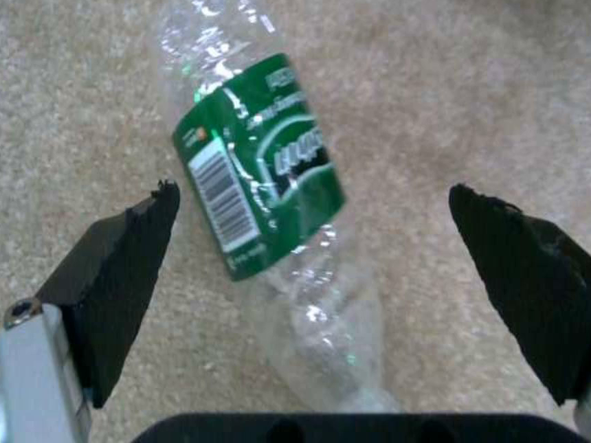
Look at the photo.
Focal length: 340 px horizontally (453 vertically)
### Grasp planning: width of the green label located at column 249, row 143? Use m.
approximately 0.054 m

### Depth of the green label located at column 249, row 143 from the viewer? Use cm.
approximately 12.9 cm

